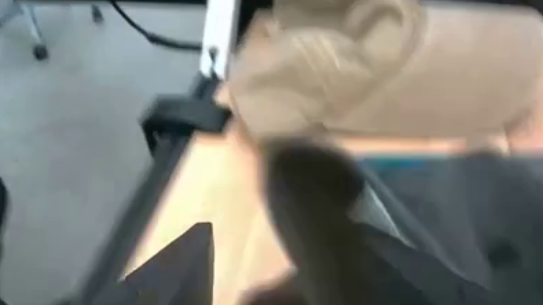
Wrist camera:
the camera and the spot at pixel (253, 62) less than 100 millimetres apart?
no
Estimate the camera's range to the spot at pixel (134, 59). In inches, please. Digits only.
81.2
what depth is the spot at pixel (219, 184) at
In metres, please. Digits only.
0.270
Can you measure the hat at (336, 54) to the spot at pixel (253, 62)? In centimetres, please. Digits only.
5.5
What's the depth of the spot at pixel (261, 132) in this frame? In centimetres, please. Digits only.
28.7
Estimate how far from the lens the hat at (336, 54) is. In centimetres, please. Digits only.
29.0
